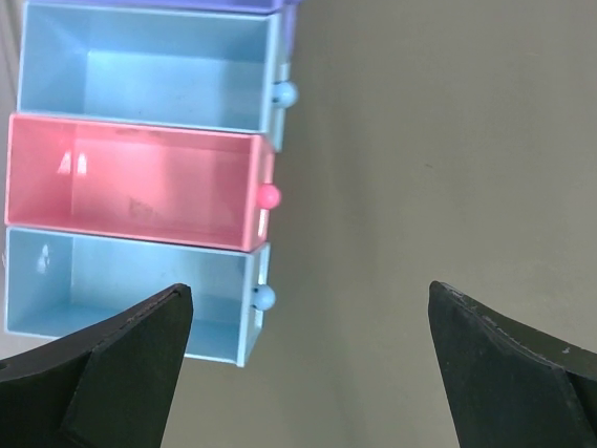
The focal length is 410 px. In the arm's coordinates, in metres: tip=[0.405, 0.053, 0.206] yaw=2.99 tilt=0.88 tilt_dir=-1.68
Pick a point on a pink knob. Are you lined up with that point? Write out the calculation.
Pink knob: pixel (269, 193)
Where the gripper would land if it went straight down: (322, 266)
Gap right in the image: about -0.037 m
Gap up in the image: about 0.054 m
Image right, in the arm's axes = (cos(yaw), sin(yaw)) = (cos(2.99), sin(2.99)) = (-0.989, 0.151)
Image up, in the arm's axes = (-sin(yaw), cos(yaw)) = (-0.151, -0.989)
Move = gap right * image right + gap up * image up = -0.037 * (-0.989, 0.151) + 0.054 * (-0.151, -0.989) = (0.028, -0.059) m
New position = tip + move = (0.405, 0.053) + (0.028, -0.059) = (0.433, -0.006) m
Distance to move = sqrt(0.028^2 + (-0.059)^2) = 0.065 m
Lined up (within 0.02 m)? 0.065 >= 0.02, so no
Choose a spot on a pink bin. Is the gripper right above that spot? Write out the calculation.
Pink bin: pixel (112, 179)
Where the gripper would land if it went straight down: (322, 266)
Gap right in the image: about -0.173 m
Gap up in the image: about 0.072 m
Image right, in the arm's axes = (cos(yaw), sin(yaw)) = (cos(2.99), sin(2.99)) = (-0.989, 0.151)
Image up, in the arm's axes = (-sin(yaw), cos(yaw)) = (-0.151, -0.989)
Move = gap right * image right + gap up * image up = -0.173 * (-0.989, 0.151) + 0.072 * (-0.151, -0.989) = (0.160, -0.097) m
New position = tip + move = (0.405, 0.053) + (0.160, -0.097) = (0.565, -0.044) m
Distance to move = sqrt(0.160^2 + (-0.097)^2) = 0.187 m
Lined up (within 0.02 m)? 0.187 >= 0.02, so no
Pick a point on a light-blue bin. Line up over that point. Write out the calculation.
Light-blue bin: pixel (67, 281)
Where the gripper would land if it went straight down: (322, 266)
Gap right in the image: about -0.211 m
Gap up in the image: about -0.012 m
Image right, in the arm's axes = (cos(yaw), sin(yaw)) = (cos(2.99), sin(2.99)) = (-0.989, 0.151)
Image up, in the arm's axes = (-sin(yaw), cos(yaw)) = (-0.151, -0.989)
Move = gap right * image right + gap up * image up = -0.211 * (-0.989, 0.151) + (-0.012) * (-0.151, -0.989) = (0.210, -0.020) m
New position = tip + move = (0.405, 0.053) + (0.210, -0.020) = (0.615, 0.033) m
Distance to move = sqrt(0.210^2 + (-0.020)^2) = 0.211 m
Lined up already (within 0.02 m)? 0.211 >= 0.02, so no
